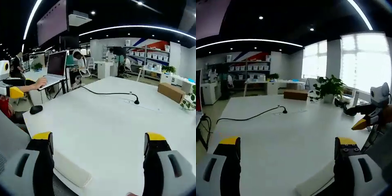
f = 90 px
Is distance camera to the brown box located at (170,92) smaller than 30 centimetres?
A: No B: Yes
A
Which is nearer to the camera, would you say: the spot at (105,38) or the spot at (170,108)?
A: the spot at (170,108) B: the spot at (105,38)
A
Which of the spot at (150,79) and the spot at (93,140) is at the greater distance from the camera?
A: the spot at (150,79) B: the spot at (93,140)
A
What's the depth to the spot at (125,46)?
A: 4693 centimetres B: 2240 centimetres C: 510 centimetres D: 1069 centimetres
C
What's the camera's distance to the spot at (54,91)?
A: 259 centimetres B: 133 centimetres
A
